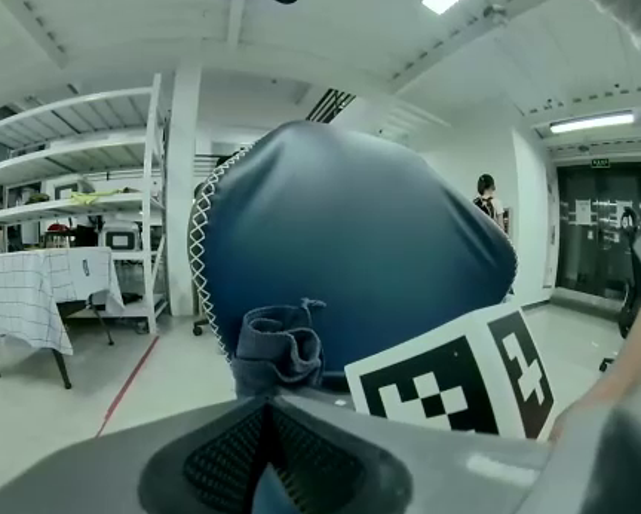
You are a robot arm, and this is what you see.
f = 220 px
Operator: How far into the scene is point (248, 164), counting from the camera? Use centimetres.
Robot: roughly 18.3 centimetres
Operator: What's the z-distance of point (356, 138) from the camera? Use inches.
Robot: roughly 12.0 inches
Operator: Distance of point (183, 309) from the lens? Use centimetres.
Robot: roughly 167.6 centimetres
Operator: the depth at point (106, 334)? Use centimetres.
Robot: roughly 102.4 centimetres
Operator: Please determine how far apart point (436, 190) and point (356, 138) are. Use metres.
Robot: roughly 0.144 metres
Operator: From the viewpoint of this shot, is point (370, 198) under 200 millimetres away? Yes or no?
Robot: no
